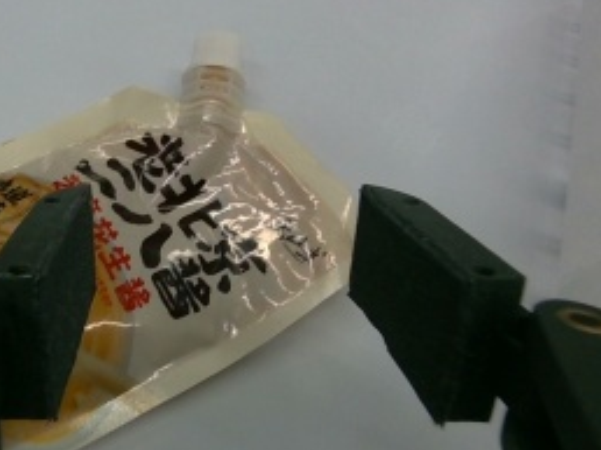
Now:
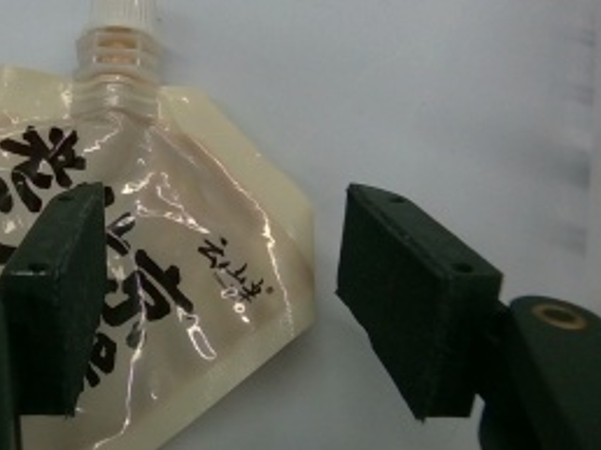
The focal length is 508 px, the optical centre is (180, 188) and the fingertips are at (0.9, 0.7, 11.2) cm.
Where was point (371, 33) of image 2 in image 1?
[400, 84]
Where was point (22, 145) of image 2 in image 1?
[141, 145]
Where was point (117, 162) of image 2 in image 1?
[212, 161]
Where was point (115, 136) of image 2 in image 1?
[213, 141]
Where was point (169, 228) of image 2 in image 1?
[248, 210]
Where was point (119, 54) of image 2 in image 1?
[216, 85]
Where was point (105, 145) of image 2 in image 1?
[207, 147]
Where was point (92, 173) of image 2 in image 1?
[194, 169]
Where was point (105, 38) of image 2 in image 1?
[206, 73]
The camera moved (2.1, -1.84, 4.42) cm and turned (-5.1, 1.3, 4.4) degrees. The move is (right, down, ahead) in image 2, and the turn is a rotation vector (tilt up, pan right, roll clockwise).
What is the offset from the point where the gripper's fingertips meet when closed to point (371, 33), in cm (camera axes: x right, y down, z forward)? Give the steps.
Match in image 1: (400, 84)
Lens distortion: small
With the camera's turn undone = (400, 84) rotated by (5.1, -1.3, -4.4) degrees = (381, 21)
Disparity in y = 21 - 33 = -12 px
Pixels from centre = 21 - 188 = -167 px
Depth = (focal length × move down - pixels from centre × move ahead) / disparity = (508 × (-1.84) - (-167) × 4.42) / (-12) = (-934.72 - (-738.14)) / (-12) = -196.58 / (-12) = 16.4 cm
Right of the camera = (x - centre x) × depth / focal length = (371 - 180) × 16.4 / 508 = 6.2 cm
Down from the camera = (y - centre y) × depth / focal length = (33 - 188) × 16.4 / 508 = -5.0 cm
From the fingertips = (right, down, depth) - fingertips = (6.2, -5.0, 16.4) - (0.9, 0.7, 11.2) = (5.3, -5.7, 5.2) cm
Would closing now pinch that exact spot? no
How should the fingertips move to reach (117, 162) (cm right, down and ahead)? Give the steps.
Match in image 1: (212, 161)
Lens distortion: small
With the camera's turn undone = (212, 161) rotated by (5.1, -1.3, -4.4) degrees = (197, 113)
Disparity in x = 197 - 117 = 80 px
Pixels from centre = 197 - 180 = 17 px
Depth = (focal length × move right - pixels from centre × move ahead) / disparity = (508 × 2.1 - 17 × 4.42) / 80 = (1066.8 - 75.14) / 80 = 991.66 / 80 = 12.4 cm
Right of the camera = (x - centre x) × depth / focal length = (117 - 180) × 12.4 / 508 = -1.5 cm
Down from the camera = (y - centre y) × depth / focal length = (162 - 188) × 12.4 / 508 = -0.6 cm
From the fingertips = (right, down, depth) - fingertips = (-1.5, -0.6, 12.4) - (0.9, 0.7, 11.2) = (-2.4, -1.3, 1.2) cm
Would closing now pinch that exact spot? no
